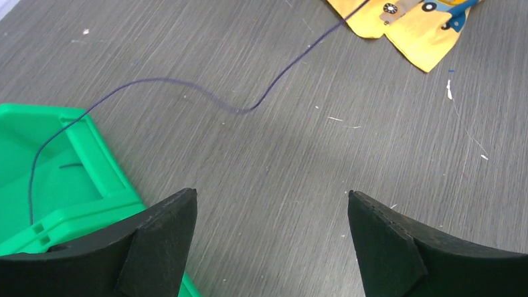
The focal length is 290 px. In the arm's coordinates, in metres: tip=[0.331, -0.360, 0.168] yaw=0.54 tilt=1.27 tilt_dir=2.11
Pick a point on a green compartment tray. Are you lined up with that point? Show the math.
Green compartment tray: at (84, 194)
Going straight down, the gripper lands at: (274, 237)
Offset right in the image ≈ -0.193 m
Offset up in the image ≈ 0.041 m
Image right, in the arm's axes = (cos(yaw), sin(yaw)) = (cos(0.54), sin(0.54)) = (0.858, 0.514)
Image up, in the arm's axes = (-sin(yaw), cos(yaw)) = (-0.514, 0.858)
Move = offset right * image right + offset up * image up = -0.193 * (0.858, 0.514) + 0.041 * (-0.514, 0.858) = (-0.187, -0.064) m
Goal = tip + move = (0.331, -0.360) + (-0.187, -0.064) = (0.144, -0.424) m
Distance to move = sqrt((-0.187)^2 + (-0.064)^2) = 0.198 m
Lined up (within 0.02 m)? 0.198 >= 0.02, so no
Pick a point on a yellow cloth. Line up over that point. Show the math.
Yellow cloth: at (421, 25)
Going straight down, the gripper lands at: (274, 237)
Offset right in the image ≈ 0.189 m
Offset up in the image ≈ 0.266 m
Image right, in the arm's axes = (cos(yaw), sin(yaw)) = (cos(0.54), sin(0.54)) = (0.858, 0.514)
Image up, in the arm's axes = (-sin(yaw), cos(yaw)) = (-0.514, 0.858)
Move = offset right * image right + offset up * image up = 0.189 * (0.858, 0.514) + 0.266 * (-0.514, 0.858) = (0.025, 0.325) m
Goal = tip + move = (0.331, -0.360) + (0.025, 0.325) = (0.356, -0.035) m
Distance to move = sqrt(0.025^2 + 0.325^2) = 0.326 m
Lined up already (within 0.02 m)? 0.326 >= 0.02, so no
